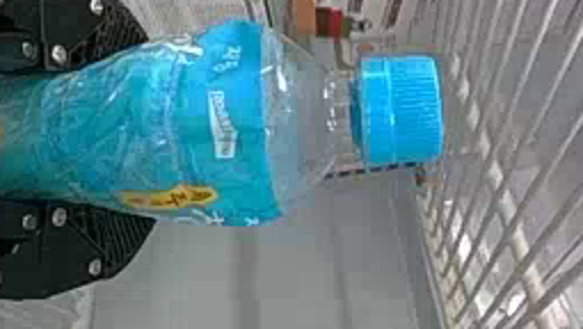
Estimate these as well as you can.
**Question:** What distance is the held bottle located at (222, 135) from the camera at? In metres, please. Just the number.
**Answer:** 0.123

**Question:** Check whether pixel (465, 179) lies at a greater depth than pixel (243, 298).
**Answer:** nope

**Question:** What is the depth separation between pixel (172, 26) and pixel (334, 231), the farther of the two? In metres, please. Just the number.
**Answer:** 0.152

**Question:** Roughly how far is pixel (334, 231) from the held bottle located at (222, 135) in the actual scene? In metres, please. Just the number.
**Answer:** 0.314

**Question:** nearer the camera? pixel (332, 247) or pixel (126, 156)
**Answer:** pixel (126, 156)

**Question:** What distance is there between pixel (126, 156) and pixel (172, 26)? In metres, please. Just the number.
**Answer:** 0.170

